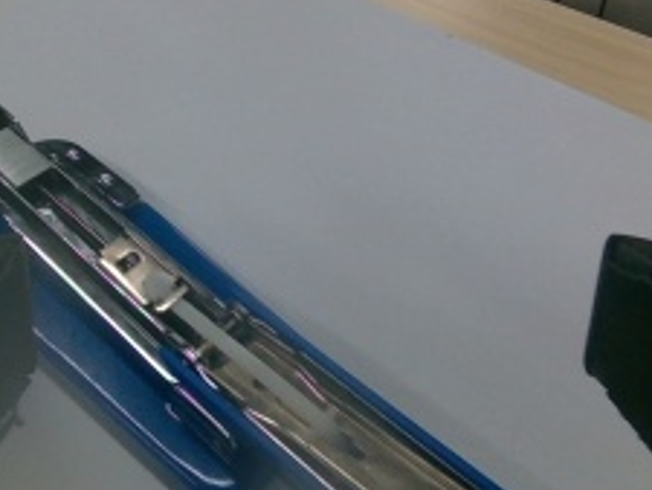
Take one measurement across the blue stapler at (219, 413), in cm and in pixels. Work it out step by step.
Real size ≈ 4.7 cm
Opposite edges: (165, 481), (289, 327)
Size in pixels = √((289 − 165)² + (481 − 327)²) = 198 px
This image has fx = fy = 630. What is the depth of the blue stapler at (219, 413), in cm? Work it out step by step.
Distance = focal length × real size ÷ size in pixels = 630 × 4.7 ÷ 198 = 15.0 cm
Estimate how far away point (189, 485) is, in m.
0.145
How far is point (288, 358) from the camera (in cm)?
14.1
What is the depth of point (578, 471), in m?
0.155
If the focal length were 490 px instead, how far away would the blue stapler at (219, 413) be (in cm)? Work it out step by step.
Distance = focal length × real size ÷ size in pixels = 490 × 4.7 ÷ 198 = 11.6 cm
